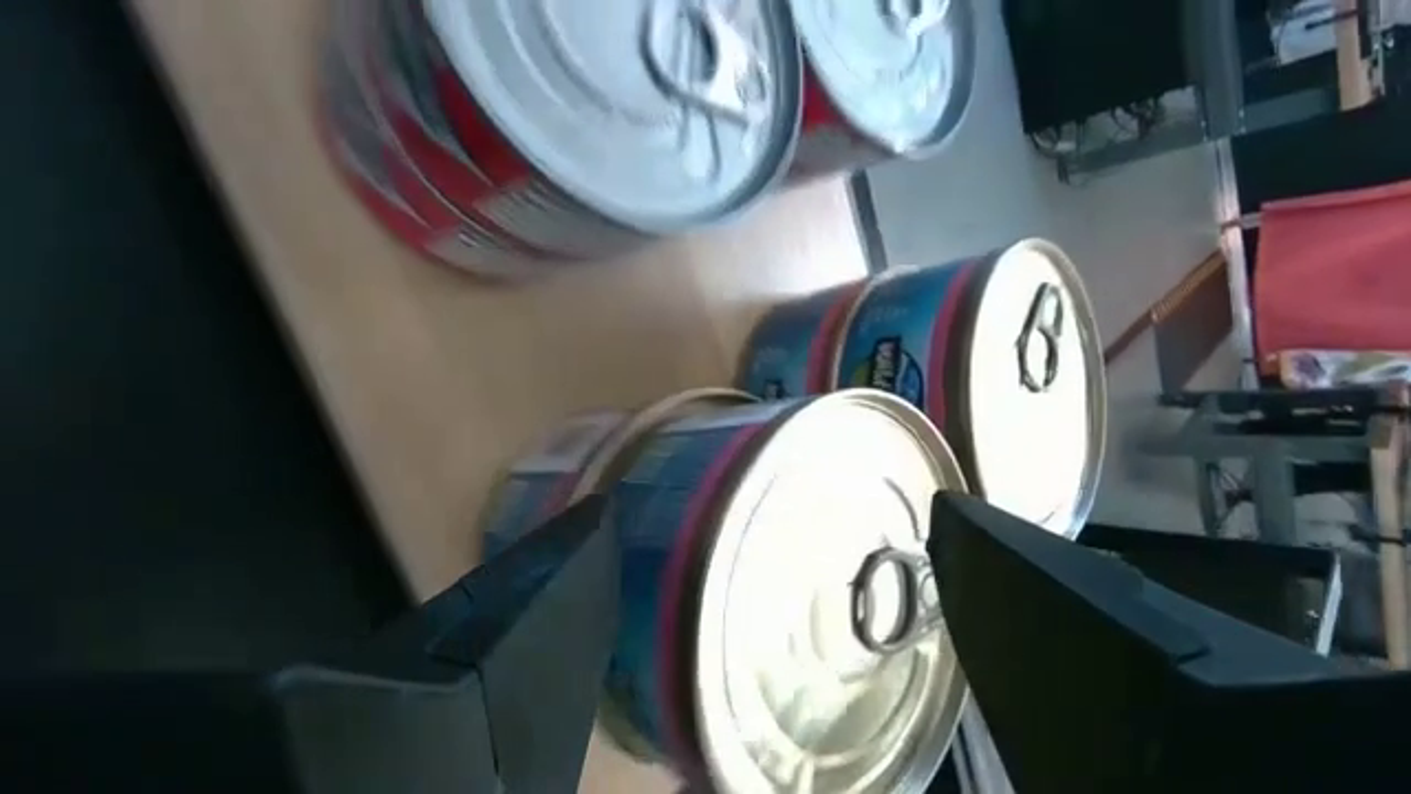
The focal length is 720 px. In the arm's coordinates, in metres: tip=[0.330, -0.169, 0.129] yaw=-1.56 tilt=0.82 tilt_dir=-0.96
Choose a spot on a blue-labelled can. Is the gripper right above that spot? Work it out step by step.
Blue-labelled can: at (766, 492)
Going straight down, the gripper lands at: (761, 519)
Error right in the picture ≈ 0.001 m
Error up in the picture ≈ 0.005 m
Picture right, in the arm's axes = (cos(yaw), sin(yaw)) = (cos(-1.56), sin(-1.56)) = (0.011, -1.000)
Picture up, in the arm's axes = (-sin(yaw), cos(yaw)) = (1.000, 0.011)
Move = error right * picture right + error up * picture up = 0.001 * (0.011, -1.000) + 0.005 * (1.000, 0.011) = (0.005, -0.001) m
Target = tip + move = (0.330, -0.169) + (0.005, -0.001) = (0.335, -0.170) m
Length of the move = sqrt(0.005^2 + (-0.001)^2) = 0.005 m
Lined up (within 0.02 m)? 0.005 < 0.02, so yes
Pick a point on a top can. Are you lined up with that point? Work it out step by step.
Top can: at (640, 91)
Going straight down, the gripper lands at: (761, 519)
Error right in the picture ≈ -0.010 m
Error up in the picture ≈ 0.075 m
Picture right, in the arm's axes = (cos(yaw), sin(yaw)) = (cos(-1.56), sin(-1.56)) = (0.011, -1.000)
Picture up, in the arm's axes = (-sin(yaw), cos(yaw)) = (1.000, 0.011)
Move = error right * picture right + error up * picture up = -0.010 * (0.011, -1.000) + 0.075 * (1.000, 0.011) = (0.075, 0.011) m
Target = tip + move = (0.330, -0.169) + (0.075, 0.011) = (0.405, -0.158) m
Length of the move = sqrt(0.075^2 + 0.011^2) = 0.076 m
Lined up (within 0.02 m)? 0.076 >= 0.02, so no
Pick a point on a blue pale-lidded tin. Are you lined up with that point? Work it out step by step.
Blue pale-lidded tin: at (790, 349)
Going straight down, the gripper lands at: (761, 519)
Error right in the picture ≈ 0.076 m
Error up in the picture ≈ 0.041 m
Picture right, in the arm's axes = (cos(yaw), sin(yaw)) = (cos(-1.56), sin(-1.56)) = (0.011, -1.000)
Picture up, in the arm's axes = (-sin(yaw), cos(yaw)) = (1.000, 0.011)
Move = error right * picture right + error up * picture up = 0.076 * (0.011, -1.000) + 0.041 * (1.000, 0.011) = (0.042, -0.076) m
Target = tip + move = (0.330, -0.169) + (0.042, -0.076) = (0.372, -0.245) m
Length of the move = sqrt(0.042^2 + (-0.076)^2) = 0.087 m
Lined up (within 0.02 m)? 0.087 >= 0.02, so no
